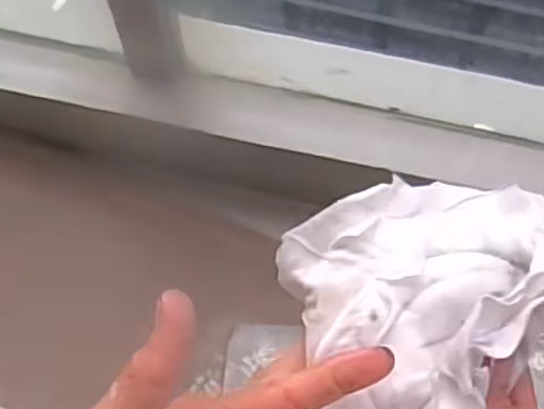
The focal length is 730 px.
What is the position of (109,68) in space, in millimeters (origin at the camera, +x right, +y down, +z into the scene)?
(-182, -155, 865)

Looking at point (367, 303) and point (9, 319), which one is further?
point (9, 319)

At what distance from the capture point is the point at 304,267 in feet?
1.068

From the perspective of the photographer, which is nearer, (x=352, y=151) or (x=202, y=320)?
(x=352, y=151)

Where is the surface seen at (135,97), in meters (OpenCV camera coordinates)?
(-0.150, -0.119, 0.841)

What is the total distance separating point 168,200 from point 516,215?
0.726m

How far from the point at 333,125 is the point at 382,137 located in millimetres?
58

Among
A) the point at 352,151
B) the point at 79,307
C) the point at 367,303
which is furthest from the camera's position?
the point at 79,307

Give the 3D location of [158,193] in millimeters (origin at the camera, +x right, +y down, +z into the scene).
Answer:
(-148, -15, 1004)

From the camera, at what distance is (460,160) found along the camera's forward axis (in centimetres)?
80.1

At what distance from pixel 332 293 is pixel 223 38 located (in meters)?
0.566

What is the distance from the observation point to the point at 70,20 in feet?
2.897

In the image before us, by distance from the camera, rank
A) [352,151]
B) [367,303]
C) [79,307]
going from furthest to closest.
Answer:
[79,307] > [352,151] > [367,303]

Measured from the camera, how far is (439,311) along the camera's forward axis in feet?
1.052

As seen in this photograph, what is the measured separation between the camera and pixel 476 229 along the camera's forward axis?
0.325 metres

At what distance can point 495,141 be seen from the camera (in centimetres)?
80.1

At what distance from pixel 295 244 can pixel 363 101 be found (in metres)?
0.540

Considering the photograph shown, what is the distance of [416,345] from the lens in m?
0.318

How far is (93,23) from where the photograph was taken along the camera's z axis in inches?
34.67

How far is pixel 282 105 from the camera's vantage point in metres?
0.842

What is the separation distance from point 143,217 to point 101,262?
0.081 meters

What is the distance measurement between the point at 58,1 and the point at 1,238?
0.919 feet
